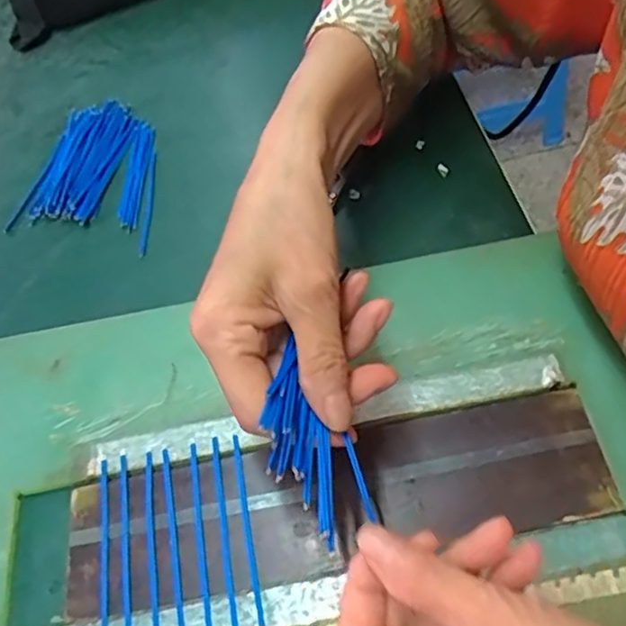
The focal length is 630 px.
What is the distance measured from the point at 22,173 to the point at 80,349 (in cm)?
17.7

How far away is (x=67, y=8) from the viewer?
53.1 centimetres

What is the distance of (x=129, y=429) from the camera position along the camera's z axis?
348 millimetres

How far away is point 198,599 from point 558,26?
34.7cm

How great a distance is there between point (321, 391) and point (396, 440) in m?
0.09

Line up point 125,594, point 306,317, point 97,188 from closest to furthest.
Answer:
point 306,317, point 125,594, point 97,188

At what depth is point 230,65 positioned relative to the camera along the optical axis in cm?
53.1

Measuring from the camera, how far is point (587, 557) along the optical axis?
28.4 centimetres

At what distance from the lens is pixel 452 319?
35.7cm

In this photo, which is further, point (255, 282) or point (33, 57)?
point (33, 57)

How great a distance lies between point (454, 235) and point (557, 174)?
3.495 ft

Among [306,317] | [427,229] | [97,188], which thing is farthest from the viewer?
[97,188]

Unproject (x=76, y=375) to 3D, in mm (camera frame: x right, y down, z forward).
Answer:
(-137, 36, 371)

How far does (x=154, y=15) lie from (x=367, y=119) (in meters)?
0.31

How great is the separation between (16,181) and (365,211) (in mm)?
258

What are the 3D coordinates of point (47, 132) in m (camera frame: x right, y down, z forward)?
(-0.206, -0.140, 0.496)

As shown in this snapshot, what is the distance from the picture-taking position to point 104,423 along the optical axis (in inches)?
13.87

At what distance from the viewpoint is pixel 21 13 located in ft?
1.78

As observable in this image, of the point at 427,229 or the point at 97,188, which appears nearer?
the point at 427,229

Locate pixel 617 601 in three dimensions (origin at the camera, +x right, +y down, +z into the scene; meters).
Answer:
(0.133, 0.126, 0.268)

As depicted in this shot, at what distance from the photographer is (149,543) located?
0.32 metres

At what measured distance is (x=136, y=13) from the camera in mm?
559

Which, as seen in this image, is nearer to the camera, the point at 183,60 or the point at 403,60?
the point at 403,60
